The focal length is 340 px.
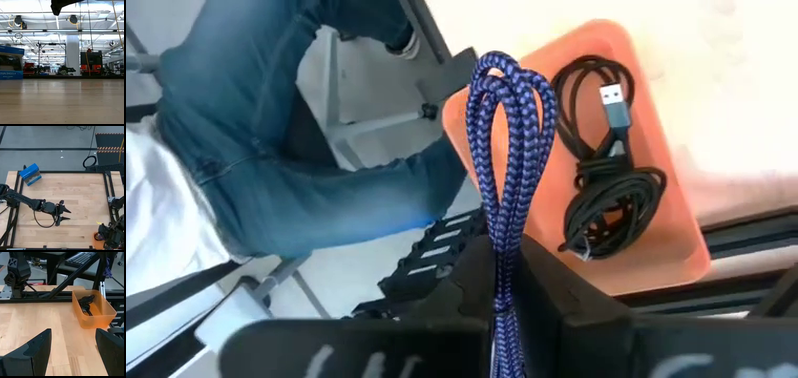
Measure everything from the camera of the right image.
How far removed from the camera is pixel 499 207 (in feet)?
0.325

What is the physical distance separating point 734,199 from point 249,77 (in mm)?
722

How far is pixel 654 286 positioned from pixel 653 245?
0.131ft

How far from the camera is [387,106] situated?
1200 mm

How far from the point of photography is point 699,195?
10.16 inches

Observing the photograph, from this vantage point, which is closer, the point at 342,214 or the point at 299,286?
the point at 342,214

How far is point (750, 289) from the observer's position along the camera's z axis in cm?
25.2

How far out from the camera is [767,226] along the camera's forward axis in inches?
9.42

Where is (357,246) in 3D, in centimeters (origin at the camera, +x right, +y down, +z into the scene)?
(-44.3, 23.4, 141.2)

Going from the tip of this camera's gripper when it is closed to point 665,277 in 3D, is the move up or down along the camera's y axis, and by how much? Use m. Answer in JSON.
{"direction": "down", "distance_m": 0.041}

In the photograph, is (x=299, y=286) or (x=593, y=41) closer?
(x=593, y=41)

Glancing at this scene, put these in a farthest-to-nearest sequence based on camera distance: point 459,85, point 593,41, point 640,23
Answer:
point 459,85 → point 640,23 → point 593,41

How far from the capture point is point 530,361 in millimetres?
75

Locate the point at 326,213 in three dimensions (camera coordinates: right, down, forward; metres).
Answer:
(-0.260, 0.043, 0.640)

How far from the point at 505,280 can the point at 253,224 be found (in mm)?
726

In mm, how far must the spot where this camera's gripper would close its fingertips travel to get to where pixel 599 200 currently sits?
149

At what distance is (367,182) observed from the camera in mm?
627

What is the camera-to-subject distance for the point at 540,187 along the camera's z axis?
304mm

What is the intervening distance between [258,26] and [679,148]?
645 mm

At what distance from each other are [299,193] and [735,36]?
2.164ft

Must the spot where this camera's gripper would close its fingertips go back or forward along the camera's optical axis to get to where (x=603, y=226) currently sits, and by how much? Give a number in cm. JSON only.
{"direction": "forward", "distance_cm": 14.5}

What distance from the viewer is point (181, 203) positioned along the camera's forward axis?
0.647m

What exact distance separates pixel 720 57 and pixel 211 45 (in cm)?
71.7

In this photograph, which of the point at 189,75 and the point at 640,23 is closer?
the point at 640,23

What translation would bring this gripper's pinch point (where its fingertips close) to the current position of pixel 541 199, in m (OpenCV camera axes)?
(0.059, -0.009, 0.199)

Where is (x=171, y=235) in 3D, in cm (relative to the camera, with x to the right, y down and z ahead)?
(-55.9, 8.8, 64.5)

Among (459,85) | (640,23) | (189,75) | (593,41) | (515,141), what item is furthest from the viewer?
(189,75)
